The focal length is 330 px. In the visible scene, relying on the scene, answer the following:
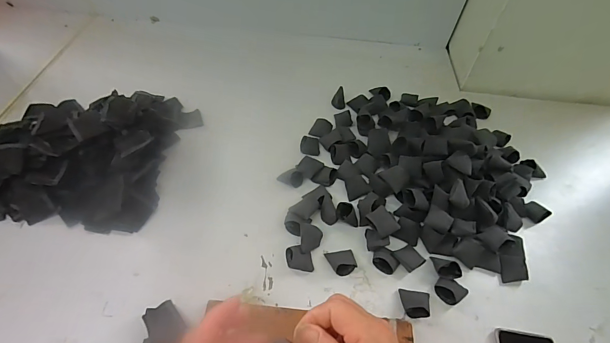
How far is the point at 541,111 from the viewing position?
2.430ft

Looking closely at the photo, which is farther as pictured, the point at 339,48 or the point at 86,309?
the point at 339,48

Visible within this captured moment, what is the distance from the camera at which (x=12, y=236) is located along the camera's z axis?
0.50 meters

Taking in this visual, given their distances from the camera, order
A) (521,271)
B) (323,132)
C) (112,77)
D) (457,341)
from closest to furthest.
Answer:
(457,341) → (521,271) → (323,132) → (112,77)

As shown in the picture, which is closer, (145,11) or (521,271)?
(521,271)

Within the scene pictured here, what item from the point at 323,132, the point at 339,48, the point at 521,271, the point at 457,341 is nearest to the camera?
the point at 457,341

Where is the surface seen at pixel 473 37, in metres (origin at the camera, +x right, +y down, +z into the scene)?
(0.374, -0.298, 0.729)

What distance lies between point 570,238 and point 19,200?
0.87 m

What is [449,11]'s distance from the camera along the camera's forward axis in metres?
0.79

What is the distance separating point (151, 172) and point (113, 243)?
120mm

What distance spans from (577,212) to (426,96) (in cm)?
34.9

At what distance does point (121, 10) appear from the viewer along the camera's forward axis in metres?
0.86

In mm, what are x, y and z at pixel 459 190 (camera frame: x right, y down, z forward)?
(239, 29, 507)

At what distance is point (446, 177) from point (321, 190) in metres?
0.21

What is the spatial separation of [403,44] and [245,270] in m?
0.71

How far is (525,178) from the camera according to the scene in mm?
593

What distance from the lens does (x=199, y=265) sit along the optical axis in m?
0.49

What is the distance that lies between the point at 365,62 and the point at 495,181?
423 mm

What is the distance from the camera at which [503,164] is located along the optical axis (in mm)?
549

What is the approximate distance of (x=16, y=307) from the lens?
1.437 ft

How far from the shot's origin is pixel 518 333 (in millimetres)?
436

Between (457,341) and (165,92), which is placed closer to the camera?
(457,341)

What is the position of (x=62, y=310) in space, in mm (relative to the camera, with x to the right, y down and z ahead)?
(-325, 186, 439)
